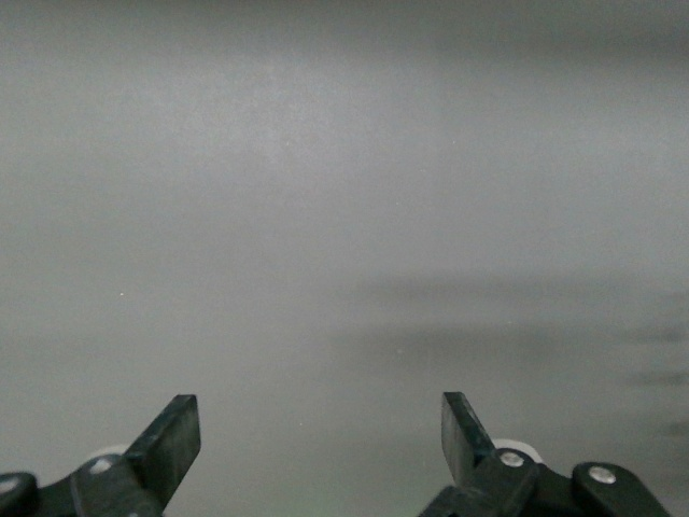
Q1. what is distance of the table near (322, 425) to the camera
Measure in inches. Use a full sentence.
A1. The camera is separated from the table near (322, 425) by 24.5 in.

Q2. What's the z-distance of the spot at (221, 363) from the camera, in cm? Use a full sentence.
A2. The camera is separated from the spot at (221, 363) by 60.6 cm.

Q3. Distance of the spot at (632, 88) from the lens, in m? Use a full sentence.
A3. Relative to the camera, the spot at (632, 88) sits at a depth of 0.524 m.

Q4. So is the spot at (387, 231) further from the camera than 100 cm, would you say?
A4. No.

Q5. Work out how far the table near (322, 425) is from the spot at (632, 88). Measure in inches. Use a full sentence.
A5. The direct distance between the table near (322, 425) and the spot at (632, 88) works out to 24.4 in.

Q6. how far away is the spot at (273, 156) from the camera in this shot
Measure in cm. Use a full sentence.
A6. The distance between the lens and the spot at (273, 156) is 55.0 cm.

